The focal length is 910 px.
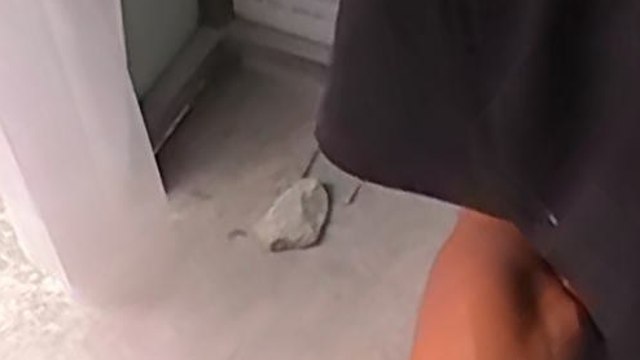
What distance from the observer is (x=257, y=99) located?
81.84 inches

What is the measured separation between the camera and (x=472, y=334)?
41.3 cm

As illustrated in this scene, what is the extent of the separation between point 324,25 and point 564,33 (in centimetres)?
156.9

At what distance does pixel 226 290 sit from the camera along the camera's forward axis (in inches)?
66.16

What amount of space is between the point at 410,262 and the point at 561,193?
1.460m

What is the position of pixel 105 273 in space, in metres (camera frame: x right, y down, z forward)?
(-0.321, 0.141, 1.350)

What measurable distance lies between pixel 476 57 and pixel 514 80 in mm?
16

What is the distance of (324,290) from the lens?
171.3cm

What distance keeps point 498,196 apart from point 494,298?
0.083 metres

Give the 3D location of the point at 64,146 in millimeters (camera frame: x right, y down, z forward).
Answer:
(-334, -43, 1181)

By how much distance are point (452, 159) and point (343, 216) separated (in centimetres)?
143.5

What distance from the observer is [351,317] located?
66.18 inches

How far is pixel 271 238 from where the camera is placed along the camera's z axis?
1.753 m

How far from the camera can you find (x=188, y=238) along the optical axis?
5.672 ft

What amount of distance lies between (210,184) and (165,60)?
26.4 centimetres

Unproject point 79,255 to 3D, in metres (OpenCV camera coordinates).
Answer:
(-0.342, 0.108, 1.281)

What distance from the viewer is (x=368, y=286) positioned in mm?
1722

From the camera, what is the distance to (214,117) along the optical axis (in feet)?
6.662
